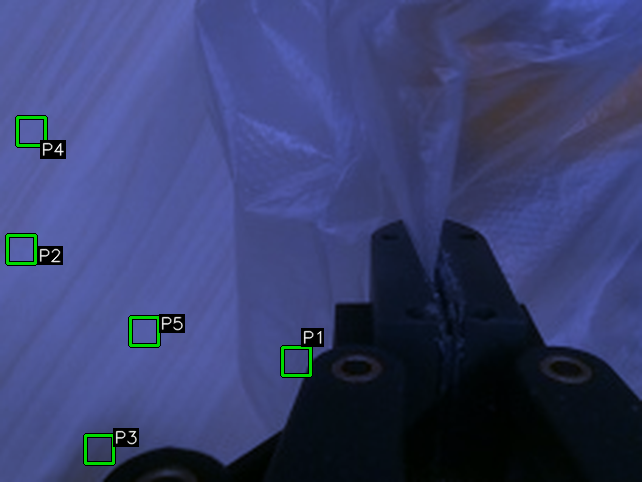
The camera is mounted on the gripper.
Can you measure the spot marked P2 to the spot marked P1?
12.6 centimeters
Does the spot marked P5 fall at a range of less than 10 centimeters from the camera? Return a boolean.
False
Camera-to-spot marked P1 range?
22.9 centimeters
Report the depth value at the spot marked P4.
27.2 centimeters
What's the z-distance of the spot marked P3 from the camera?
23.8 centimeters
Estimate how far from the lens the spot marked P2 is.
26.0 centimeters
